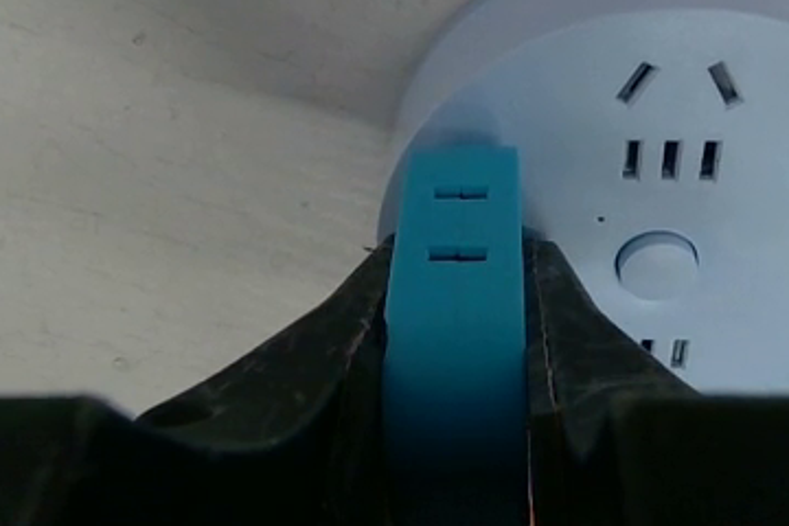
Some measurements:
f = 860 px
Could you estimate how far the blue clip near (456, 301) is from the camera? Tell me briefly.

The distance from the camera to the blue clip near (456, 301) is 0.110 m.

